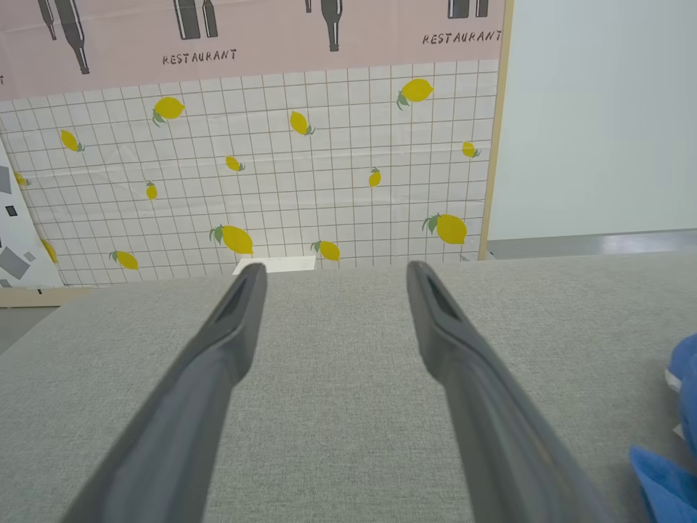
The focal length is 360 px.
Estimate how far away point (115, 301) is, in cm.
45.4
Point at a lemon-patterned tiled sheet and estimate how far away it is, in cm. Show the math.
Position in the image: (198, 173)
Edges: (23, 190), (488, 159)
Span in the image = √((488 - 23)² + (190 - 159)²) = 466 px
True span ≈ 124.4 cm
Depth = focal length × true span / span in the image = 360 × 124.4 / 466 = 96.1 cm
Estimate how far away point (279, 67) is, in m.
0.806
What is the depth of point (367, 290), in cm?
41.4
